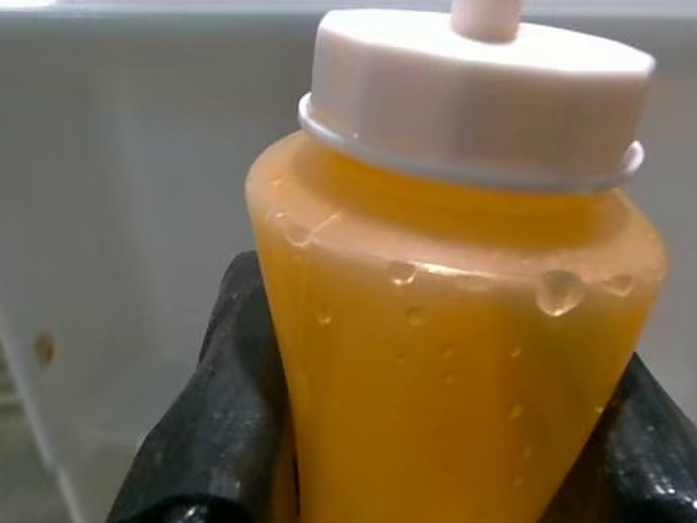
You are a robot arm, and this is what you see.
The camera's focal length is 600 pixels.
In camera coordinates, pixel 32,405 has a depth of 28.6cm.
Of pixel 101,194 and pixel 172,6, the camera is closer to pixel 172,6.
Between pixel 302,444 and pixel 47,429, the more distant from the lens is pixel 47,429.
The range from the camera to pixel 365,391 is 5.7cm.
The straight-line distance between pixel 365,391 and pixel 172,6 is 19.4cm.
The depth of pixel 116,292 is 31.0cm.
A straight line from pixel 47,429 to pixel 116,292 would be 7.6cm long.
